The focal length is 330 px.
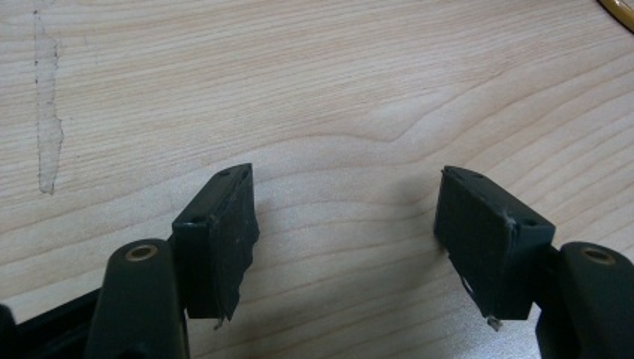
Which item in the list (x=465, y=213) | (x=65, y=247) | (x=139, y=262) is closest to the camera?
(x=139, y=262)

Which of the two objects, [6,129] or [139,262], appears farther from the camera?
[6,129]

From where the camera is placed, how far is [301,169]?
12.3cm

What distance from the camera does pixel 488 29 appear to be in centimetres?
15.0

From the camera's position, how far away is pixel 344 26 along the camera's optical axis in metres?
0.150

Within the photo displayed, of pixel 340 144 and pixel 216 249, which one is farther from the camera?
pixel 340 144

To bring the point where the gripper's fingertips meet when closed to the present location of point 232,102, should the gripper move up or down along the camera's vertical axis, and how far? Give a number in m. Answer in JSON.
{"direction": "up", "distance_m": 0.039}

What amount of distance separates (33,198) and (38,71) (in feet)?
0.192

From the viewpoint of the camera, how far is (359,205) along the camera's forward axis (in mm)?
119

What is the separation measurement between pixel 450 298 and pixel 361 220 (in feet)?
0.128

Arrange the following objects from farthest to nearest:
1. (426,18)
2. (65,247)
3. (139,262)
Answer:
1. (426,18)
2. (65,247)
3. (139,262)

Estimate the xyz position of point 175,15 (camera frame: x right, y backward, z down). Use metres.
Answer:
(-0.066, -0.150, -0.076)

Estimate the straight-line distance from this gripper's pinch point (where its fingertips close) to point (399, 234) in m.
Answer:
0.023

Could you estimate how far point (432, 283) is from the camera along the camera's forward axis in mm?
109

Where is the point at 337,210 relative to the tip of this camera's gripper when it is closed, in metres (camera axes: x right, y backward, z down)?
(-0.002, -0.004, 0.004)

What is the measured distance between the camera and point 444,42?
146mm

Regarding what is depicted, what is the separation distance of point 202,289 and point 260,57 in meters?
0.106

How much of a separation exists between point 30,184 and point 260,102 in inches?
3.53

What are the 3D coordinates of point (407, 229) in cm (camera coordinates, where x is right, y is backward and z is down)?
(3.2, -11.6, 1.8)

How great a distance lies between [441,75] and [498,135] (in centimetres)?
3.4

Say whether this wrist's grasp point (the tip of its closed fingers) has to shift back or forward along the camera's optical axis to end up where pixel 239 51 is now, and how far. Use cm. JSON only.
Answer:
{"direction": "forward", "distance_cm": 3.0}

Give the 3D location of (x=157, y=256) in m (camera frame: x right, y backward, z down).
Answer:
(-0.031, -0.063, 0.015)

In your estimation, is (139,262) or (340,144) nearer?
(139,262)

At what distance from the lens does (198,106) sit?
13.2 centimetres

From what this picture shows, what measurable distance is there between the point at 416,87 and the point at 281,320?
104 mm

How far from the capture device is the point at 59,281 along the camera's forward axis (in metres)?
0.106

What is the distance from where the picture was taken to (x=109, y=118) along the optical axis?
0.129 metres
